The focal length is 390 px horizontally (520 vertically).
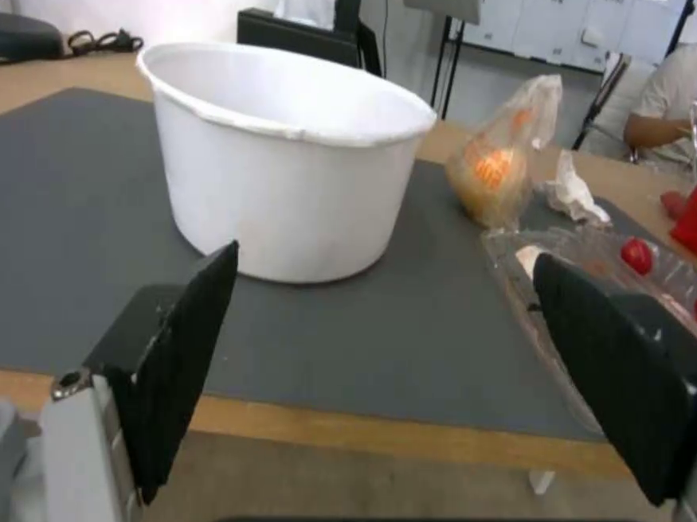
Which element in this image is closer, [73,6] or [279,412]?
[279,412]

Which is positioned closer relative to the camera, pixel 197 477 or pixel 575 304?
pixel 575 304

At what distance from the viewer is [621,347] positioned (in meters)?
0.089

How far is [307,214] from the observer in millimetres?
271

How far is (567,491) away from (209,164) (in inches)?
53.86

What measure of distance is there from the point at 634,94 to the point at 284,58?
2.172 metres

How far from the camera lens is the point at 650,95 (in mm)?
1728

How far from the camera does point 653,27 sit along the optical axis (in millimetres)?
2712

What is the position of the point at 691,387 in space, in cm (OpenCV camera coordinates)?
(6.6, 1.8, 7.2)

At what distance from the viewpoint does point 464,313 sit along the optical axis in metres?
0.302

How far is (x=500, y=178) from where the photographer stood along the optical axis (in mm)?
409

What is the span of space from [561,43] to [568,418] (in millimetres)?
3039

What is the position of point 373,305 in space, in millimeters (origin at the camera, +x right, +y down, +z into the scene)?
(19, 25, 288)

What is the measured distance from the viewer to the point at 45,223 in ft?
0.940

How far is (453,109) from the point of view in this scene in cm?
296.9

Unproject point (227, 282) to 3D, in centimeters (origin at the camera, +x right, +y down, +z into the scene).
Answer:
(-3.8, 0.5, 12.2)

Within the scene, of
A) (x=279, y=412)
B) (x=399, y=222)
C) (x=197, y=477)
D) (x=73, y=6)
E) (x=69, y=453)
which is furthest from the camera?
(x=197, y=477)

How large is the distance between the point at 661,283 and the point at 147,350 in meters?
0.474

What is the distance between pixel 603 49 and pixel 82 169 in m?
3.303

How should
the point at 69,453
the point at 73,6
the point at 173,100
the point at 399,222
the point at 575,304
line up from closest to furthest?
1. the point at 69,453
2. the point at 575,304
3. the point at 173,100
4. the point at 399,222
5. the point at 73,6

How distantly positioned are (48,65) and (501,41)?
2.722m

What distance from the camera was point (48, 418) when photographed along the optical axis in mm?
69

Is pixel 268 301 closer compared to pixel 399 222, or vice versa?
pixel 268 301
